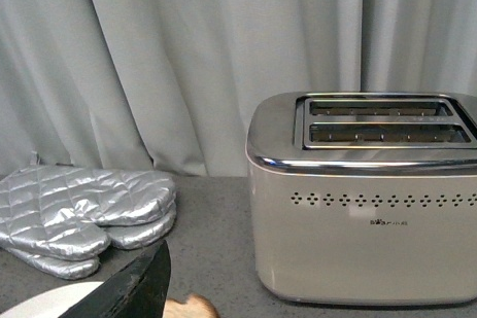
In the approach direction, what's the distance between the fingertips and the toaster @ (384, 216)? 7.9 inches
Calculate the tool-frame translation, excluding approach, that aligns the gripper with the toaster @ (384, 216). Right by 2.6 inches, down by 5.8 inches
